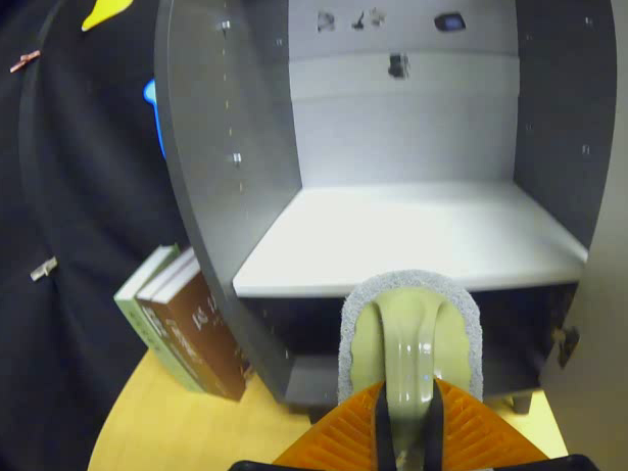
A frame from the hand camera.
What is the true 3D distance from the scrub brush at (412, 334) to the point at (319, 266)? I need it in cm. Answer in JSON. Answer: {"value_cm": 18.7}
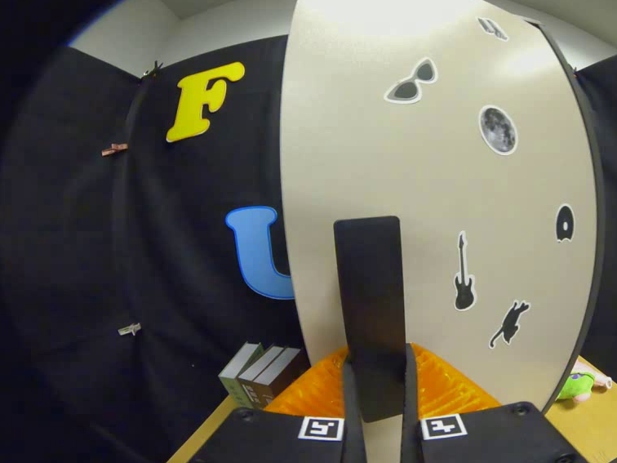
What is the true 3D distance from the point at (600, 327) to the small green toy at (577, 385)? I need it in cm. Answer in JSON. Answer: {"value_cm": 57.5}
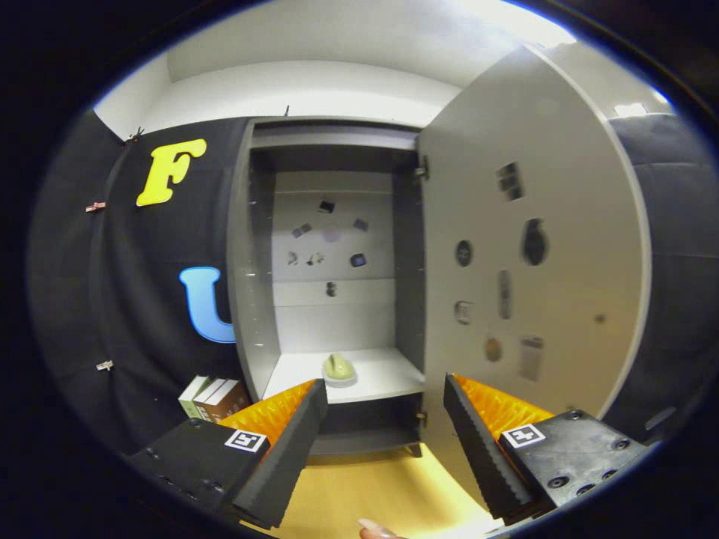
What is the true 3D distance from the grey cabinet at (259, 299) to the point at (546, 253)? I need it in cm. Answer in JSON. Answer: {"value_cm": 51.9}
